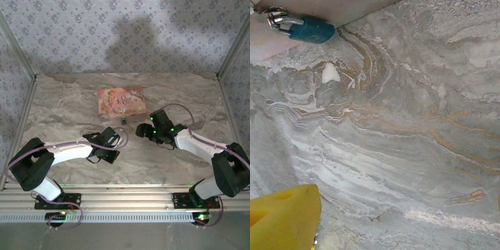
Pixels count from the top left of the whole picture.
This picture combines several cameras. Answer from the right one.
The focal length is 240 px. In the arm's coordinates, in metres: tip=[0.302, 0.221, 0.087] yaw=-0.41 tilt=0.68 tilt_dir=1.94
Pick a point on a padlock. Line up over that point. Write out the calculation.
Padlock: at (308, 29)
Going straight down, the gripper lands at: (463, 159)
Error right in the image ≈ -0.100 m
Error up in the image ≈ 0.090 m
Image right, in the arm's axes = (cos(yaw), sin(yaw)) = (cos(-0.41), sin(-0.41)) = (0.917, -0.399)
Image up, in the arm's axes = (-sin(yaw), cos(yaw)) = (0.399, 0.917)
Move = error right * image right + error up * image up = -0.100 * (0.917, -0.399) + 0.090 * (0.399, 0.917) = (-0.056, 0.122) m
New position = tip + move = (0.302, 0.221) + (-0.056, 0.122) = (0.246, 0.343) m
Length of the move = sqrt((-0.056)^2 + 0.122^2) = 0.134 m
Lined up to begin with (within 0.02 m)? 0.134 >= 0.02, so no
